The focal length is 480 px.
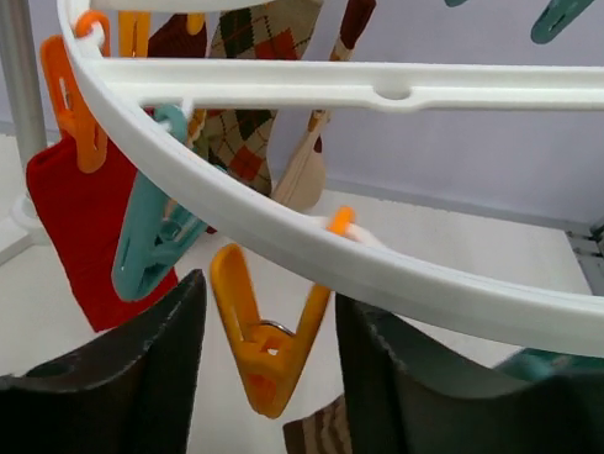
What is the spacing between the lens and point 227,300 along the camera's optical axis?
0.144 metres

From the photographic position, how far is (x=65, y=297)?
433 millimetres

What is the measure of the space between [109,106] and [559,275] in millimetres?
632

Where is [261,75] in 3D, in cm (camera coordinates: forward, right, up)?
(13.0, -1.1, 4.1)

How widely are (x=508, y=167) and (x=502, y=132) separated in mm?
61

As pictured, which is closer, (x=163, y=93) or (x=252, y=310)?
(x=163, y=93)

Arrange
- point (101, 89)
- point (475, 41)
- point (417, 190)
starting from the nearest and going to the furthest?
point (101, 89), point (475, 41), point (417, 190)

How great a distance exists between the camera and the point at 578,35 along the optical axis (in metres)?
0.494

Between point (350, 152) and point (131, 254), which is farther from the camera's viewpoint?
point (350, 152)

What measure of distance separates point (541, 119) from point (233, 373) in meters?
0.450

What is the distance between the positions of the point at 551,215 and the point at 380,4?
415 millimetres

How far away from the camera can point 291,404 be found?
1.402 ft

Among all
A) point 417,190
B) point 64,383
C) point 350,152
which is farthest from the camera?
point 417,190

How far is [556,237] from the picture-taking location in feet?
2.185

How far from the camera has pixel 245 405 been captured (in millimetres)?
416

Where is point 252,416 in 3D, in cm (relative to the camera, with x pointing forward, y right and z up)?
(41.1, -4.3, -16.2)

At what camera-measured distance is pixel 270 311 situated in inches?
18.90

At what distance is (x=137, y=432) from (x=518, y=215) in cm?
68.6

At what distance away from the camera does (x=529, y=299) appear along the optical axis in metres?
0.093

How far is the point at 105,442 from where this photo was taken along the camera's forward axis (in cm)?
6.4

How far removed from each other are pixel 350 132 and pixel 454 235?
184 mm

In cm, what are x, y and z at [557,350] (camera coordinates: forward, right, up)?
(9.7, 5.1, -2.5)
